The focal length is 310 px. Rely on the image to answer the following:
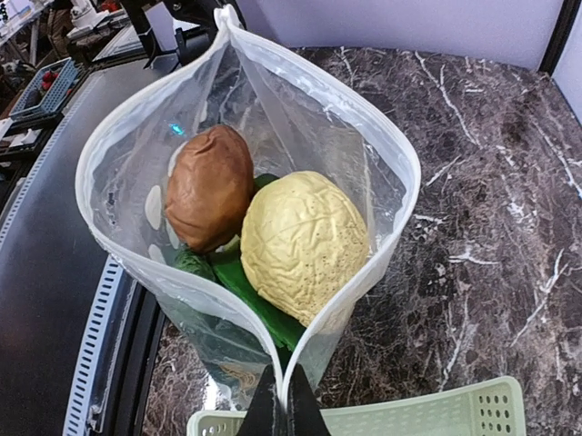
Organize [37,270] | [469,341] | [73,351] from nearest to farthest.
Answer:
1. [469,341]
2. [73,351]
3. [37,270]

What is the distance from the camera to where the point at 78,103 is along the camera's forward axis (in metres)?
0.668

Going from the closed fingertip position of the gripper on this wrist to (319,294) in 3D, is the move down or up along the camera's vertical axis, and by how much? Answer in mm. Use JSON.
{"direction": "up", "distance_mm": 19}

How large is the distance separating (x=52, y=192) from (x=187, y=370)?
463mm

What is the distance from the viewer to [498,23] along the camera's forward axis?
0.483 m

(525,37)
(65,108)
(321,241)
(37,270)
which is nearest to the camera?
(321,241)

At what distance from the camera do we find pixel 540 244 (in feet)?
1.066

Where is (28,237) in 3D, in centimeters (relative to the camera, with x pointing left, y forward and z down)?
(49.1, 46.4, 3.6)

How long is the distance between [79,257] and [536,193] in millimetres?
717

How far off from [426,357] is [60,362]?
19.06 inches

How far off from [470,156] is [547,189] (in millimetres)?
143

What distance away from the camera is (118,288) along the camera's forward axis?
0.385 metres

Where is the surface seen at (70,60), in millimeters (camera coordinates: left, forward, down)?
(863, 950, -644)

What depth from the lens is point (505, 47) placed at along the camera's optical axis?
0.519 meters

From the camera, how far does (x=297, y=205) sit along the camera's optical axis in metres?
0.142

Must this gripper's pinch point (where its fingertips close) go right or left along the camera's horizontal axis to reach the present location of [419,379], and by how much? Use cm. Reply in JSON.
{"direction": "right", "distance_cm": 14.7}

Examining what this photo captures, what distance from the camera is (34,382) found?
0.323 metres

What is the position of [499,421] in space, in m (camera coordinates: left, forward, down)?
(-0.203, 0.199, 0.190)

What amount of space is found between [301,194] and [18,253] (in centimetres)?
60.7

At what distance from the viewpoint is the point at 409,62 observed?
1.781 feet

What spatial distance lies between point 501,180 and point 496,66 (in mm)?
339

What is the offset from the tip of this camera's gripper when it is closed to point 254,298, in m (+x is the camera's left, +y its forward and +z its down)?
(0.014, 0.055, -0.013)

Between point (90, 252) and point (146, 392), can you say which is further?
point (90, 252)

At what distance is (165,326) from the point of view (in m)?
0.353

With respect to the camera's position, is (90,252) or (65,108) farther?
(65,108)

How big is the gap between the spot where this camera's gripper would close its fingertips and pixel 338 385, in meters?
0.244

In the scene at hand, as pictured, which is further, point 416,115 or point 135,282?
point 416,115
